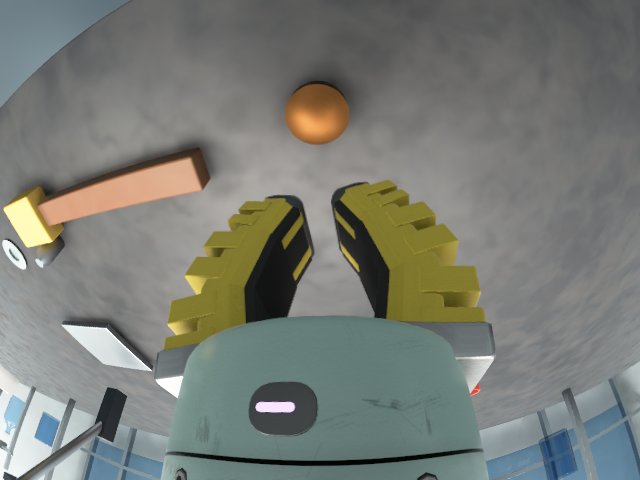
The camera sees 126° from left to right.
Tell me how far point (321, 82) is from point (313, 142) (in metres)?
0.035

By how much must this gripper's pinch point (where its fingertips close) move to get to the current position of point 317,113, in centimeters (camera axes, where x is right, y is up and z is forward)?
(-0.2, 6.5, 2.7)

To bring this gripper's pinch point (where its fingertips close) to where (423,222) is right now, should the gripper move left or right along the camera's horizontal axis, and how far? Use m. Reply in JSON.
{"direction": "right", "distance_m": 0.032}

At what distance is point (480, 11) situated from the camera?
0.383ft

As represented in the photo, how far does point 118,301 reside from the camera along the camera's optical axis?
29.2 centimetres

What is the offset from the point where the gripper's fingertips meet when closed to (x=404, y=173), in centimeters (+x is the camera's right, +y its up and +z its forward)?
(5.7, 4.3, 7.2)

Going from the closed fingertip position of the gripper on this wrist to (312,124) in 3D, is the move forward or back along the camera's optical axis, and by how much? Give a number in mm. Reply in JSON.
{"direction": "forward", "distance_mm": 31}

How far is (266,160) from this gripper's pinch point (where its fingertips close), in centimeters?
9.2

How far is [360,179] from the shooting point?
194 mm

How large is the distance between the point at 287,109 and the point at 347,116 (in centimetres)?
3.3

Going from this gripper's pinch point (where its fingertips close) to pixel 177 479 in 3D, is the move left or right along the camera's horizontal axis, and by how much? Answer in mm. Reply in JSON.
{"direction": "left", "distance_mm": 22}

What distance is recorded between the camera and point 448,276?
0.068 m

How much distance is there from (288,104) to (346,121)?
34mm

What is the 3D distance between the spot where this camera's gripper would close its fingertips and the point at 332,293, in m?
0.158

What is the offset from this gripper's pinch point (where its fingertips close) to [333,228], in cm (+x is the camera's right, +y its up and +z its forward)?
(0.9, 0.7, 10.2)

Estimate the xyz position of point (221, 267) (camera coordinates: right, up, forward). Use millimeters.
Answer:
(-30, -8, 86)

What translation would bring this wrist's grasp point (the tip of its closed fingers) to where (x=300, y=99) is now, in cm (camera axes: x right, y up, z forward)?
(-1.1, 7.3, 2.5)

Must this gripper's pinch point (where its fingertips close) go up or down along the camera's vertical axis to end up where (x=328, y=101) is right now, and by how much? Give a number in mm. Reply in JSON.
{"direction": "up", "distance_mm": 71}

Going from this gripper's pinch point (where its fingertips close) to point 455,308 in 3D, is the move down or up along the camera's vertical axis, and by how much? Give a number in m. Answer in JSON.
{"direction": "down", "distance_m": 0.018}

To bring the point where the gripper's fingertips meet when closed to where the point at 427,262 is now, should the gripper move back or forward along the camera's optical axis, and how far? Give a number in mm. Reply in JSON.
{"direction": "back", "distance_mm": 44}
